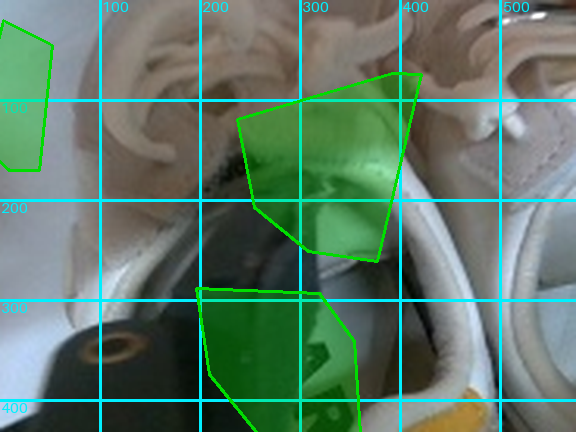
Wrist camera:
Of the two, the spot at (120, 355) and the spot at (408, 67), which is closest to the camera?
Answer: The spot at (120, 355)
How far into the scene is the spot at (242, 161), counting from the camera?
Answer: 10.9 cm
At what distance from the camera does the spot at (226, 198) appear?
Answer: 10.3 cm
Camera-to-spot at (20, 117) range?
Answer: 20.5 cm
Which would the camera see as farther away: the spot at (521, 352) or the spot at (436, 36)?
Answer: The spot at (436, 36)
